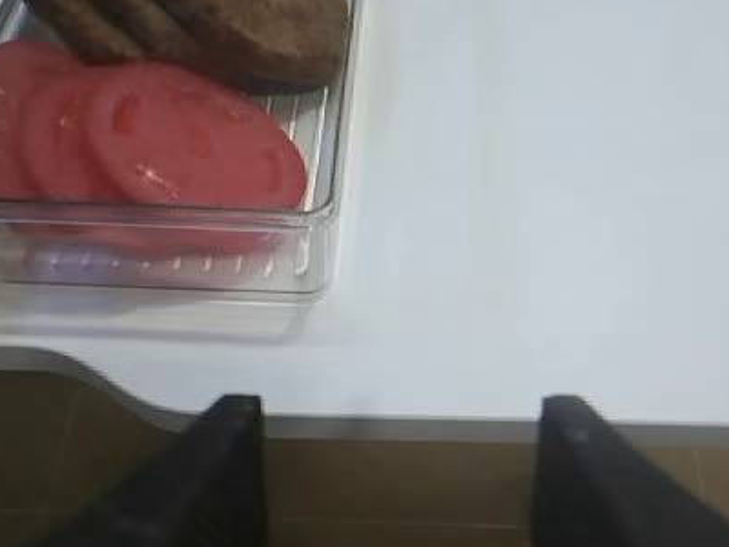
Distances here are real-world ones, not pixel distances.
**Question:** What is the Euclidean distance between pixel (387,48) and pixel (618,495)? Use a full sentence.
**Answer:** The vector from pixel (387,48) to pixel (618,495) has a length of 32.9 centimeters.

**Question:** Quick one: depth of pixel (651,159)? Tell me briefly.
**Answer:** The range from the camera to pixel (651,159) is 35.0 centimeters.

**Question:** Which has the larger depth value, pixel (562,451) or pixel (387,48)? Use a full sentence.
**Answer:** Seen from the camera, of pixel (562,451) and pixel (387,48) the further one is pixel (387,48).

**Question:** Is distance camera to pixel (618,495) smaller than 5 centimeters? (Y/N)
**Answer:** N

